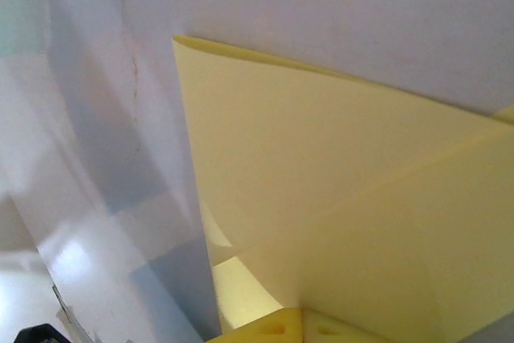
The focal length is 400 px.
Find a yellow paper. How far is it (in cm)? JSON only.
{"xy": [432, 256], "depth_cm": 6.0}
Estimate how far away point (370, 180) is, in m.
0.06
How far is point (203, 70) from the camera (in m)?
0.08
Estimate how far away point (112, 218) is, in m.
0.19
